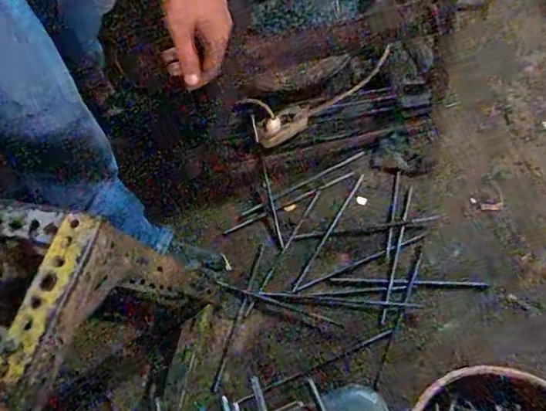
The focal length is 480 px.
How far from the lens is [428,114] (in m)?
1.096

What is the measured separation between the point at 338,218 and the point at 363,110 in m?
0.273

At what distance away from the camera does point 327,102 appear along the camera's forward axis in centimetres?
113.4

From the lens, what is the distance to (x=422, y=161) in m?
1.070

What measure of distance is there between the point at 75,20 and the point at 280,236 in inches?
21.50

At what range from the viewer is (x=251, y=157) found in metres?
1.061

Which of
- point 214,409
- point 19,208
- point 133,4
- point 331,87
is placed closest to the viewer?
point 19,208

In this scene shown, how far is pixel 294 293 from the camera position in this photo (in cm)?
95.6

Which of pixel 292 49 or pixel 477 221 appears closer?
pixel 477 221

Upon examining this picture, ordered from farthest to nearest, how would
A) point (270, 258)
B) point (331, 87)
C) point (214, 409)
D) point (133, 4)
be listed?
1. point (331, 87)
2. point (270, 258)
3. point (133, 4)
4. point (214, 409)

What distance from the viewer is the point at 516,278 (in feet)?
3.091

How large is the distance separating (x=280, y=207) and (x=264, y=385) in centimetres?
55.1

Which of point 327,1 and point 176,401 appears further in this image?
point 327,1

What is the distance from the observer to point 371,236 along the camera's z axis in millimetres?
1014

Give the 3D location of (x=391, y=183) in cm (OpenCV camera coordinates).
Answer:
(26.0, -4.8, 106.4)

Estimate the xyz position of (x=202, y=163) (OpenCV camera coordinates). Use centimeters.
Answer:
(-15.0, -8.9, 102.7)

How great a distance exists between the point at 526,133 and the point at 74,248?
105.7cm

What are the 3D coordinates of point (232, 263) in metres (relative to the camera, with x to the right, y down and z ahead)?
(-0.082, 0.118, 0.981)

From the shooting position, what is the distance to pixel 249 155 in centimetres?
106.0

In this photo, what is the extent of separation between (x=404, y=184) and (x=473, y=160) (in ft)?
0.535

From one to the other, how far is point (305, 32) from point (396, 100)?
278 millimetres

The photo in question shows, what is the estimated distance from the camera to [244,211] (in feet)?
3.378

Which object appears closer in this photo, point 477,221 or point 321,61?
point 477,221
